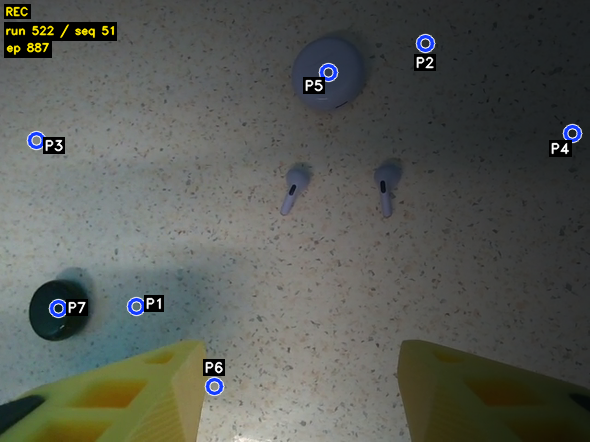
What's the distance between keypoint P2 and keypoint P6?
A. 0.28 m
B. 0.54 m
A.
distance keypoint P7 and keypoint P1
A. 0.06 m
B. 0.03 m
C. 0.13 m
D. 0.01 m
A.
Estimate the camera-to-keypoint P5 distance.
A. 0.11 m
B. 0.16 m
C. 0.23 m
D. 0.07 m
C.
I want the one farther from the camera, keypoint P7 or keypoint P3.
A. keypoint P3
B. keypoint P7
A.
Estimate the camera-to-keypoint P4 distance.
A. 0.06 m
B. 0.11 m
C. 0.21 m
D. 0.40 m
C.
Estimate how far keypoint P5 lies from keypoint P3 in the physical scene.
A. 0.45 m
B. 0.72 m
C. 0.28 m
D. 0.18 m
C.
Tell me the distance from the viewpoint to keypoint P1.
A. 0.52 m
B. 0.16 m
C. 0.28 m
C.
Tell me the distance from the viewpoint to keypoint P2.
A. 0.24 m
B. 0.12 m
A.
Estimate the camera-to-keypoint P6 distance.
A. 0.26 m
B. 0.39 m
A.
